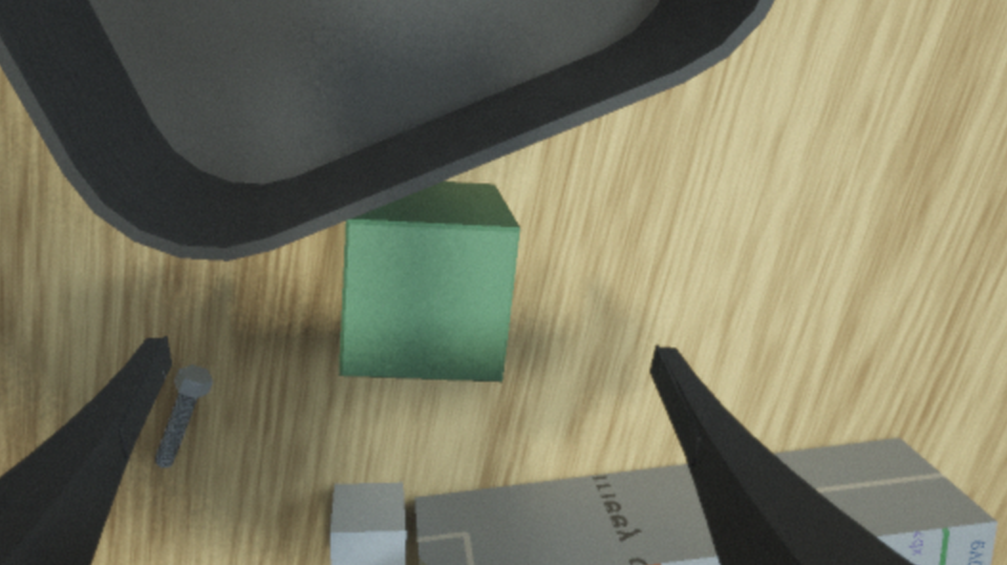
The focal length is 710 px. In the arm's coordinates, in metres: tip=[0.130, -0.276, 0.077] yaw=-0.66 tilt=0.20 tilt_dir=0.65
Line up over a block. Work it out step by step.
Block: pixel (430, 285)
Where the gripper would land: (407, 311)
Error right in the picture ~ 0.006 m
Error up in the picture ~ 0.006 m
Picture right, in the arm's axes = (cos(yaw), sin(yaw)) = (cos(-0.66), sin(-0.66)) = (0.790, -0.613)
Picture up, in the arm's axes = (-sin(yaw), cos(yaw)) = (0.613, 0.790)
Move = error right * picture right + error up * picture up = 0.006 * (0.790, -0.613) + 0.006 * (0.613, 0.790) = (0.008, 0.001) m
New position = tip + move = (0.130, -0.276) + (0.008, 0.001) = (0.138, -0.275) m
Distance to move = sqrt(0.008**2 + 0.001**2) = 0.008 m
Lined up before the move (within 0.02 m)? 0.008 < 0.02, so yes
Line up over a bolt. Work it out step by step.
Bolt: pixel (182, 411)
Where the gripper would land: (407, 311)
Error right in the picture ~ -0.065 m
Error up in the picture ~ -0.049 m
Picture right, in the arm's axes = (cos(yaw), sin(yaw)) = (cos(-0.66), sin(-0.66)) = (0.790, -0.613)
Picture up, in the arm's axes = (-sin(yaw), cos(yaw)) = (0.613, 0.790)
Move = error right * picture right + error up * picture up = -0.065 * (0.790, -0.613) + (-0.049) * (0.613, 0.790) = (-0.081, 0.001) m
New position = tip + move = (0.130, -0.276) + (-0.081, 0.001) = (0.049, -0.275) m
Distance to move = sqrt((-0.081)**2 + 0.001**2) = 0.081 m
Lined up before the move (within 0.02 m)? 0.081 >= 0.02, so no
